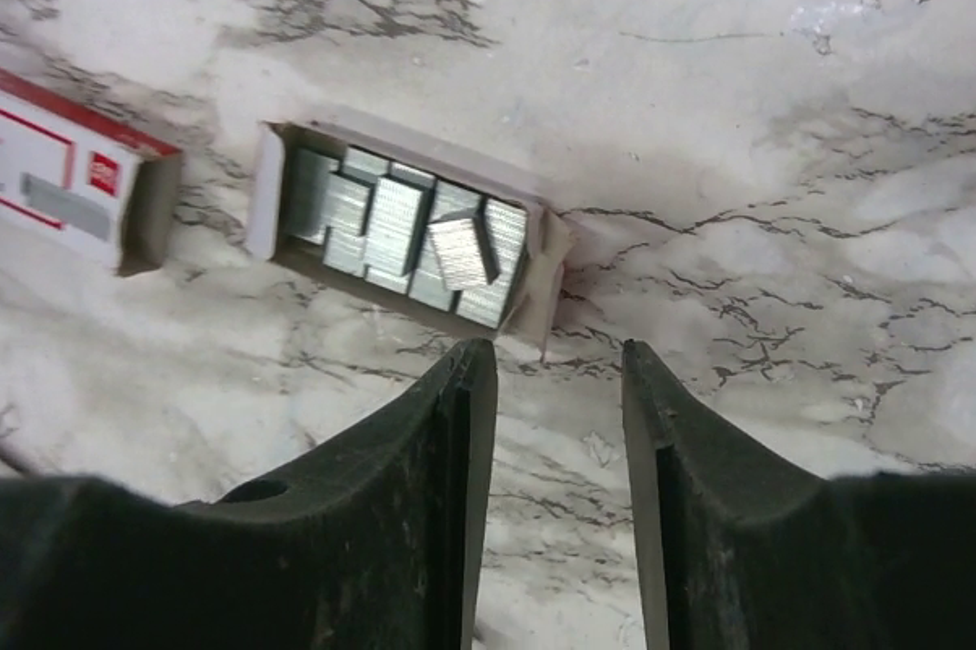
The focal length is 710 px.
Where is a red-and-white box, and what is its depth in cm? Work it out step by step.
Location: (44, 162)
Edge pixels: (11, 220), (66, 99)
Size in the image = sqrt((66 - 11)**2 + (220 - 99)**2) = 133 px
Physical size ~ 3.7 cm
Depth = focal length * physical size / size in the image = 710 * 3.7 / 133 = 19.8 cm
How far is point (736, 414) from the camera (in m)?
0.194
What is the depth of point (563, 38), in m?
0.172
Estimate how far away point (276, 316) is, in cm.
20.8
